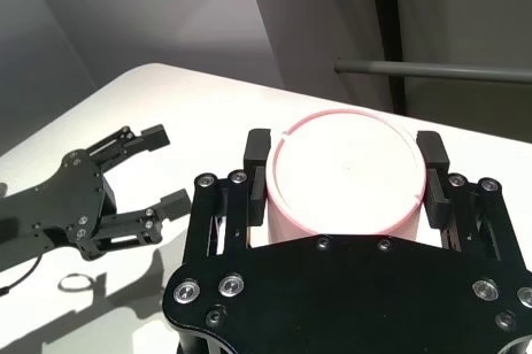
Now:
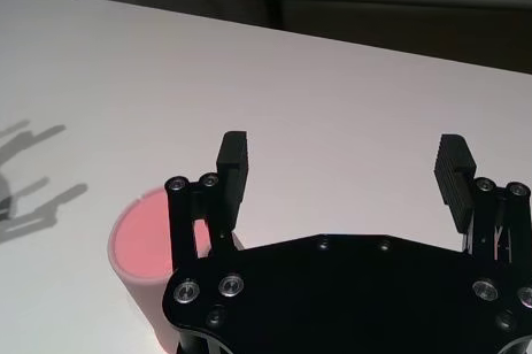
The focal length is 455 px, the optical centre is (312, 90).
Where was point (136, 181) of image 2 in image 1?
hidden
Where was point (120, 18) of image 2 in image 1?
[276, 105]
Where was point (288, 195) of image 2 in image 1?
hidden
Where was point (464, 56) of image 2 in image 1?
out of view
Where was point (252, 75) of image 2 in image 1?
hidden
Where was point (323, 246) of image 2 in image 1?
on the gripper
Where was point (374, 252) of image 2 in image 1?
on the gripper
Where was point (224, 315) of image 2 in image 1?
on the gripper
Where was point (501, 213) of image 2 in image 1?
on the gripper
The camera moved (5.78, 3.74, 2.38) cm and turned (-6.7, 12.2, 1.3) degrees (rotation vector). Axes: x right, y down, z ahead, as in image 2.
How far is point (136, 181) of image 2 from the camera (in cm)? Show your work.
Match in image 1: hidden, so can't triangulate
Depth by eye ~ 34.1 cm
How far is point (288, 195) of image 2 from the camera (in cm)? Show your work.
Match in image 1: hidden, so can't triangulate
Depth by eye ~ 31.6 cm
